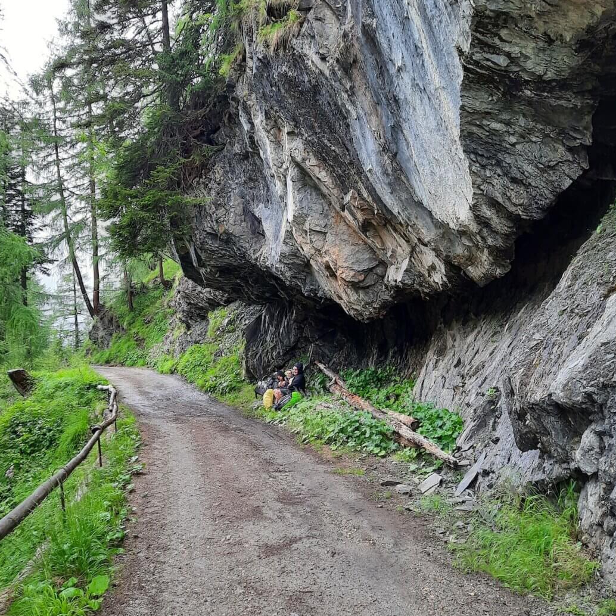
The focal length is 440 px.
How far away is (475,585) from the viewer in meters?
4.38

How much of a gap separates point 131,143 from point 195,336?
450 inches

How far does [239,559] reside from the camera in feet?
16.1

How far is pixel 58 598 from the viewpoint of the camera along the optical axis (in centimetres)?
392

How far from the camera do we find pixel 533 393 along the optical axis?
4965 mm

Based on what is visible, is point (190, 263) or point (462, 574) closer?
point (462, 574)

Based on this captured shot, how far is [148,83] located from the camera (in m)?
15.3

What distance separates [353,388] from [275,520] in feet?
24.9

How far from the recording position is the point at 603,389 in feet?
13.2

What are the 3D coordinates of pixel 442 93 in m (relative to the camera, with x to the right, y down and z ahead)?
(1.86, -2.97, 5.99)

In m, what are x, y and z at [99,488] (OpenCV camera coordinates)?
(-3.19, 2.76, 6.91)

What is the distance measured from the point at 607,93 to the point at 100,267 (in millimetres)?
30485

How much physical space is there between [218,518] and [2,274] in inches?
303

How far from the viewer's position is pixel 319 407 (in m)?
11.7

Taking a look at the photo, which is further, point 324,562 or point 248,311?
point 248,311

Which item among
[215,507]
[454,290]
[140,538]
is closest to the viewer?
[140,538]

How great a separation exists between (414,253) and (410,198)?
1673 mm

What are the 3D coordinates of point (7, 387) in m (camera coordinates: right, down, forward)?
(-12.62, 3.33, 18.86)

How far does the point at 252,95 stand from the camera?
12152 mm

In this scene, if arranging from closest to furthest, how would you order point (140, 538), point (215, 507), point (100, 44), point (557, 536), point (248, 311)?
1. point (557, 536)
2. point (140, 538)
3. point (215, 507)
4. point (100, 44)
5. point (248, 311)

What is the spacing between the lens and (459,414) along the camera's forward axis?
28.2 feet

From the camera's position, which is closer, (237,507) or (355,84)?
(237,507)

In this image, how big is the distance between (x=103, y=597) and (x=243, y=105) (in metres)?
12.3
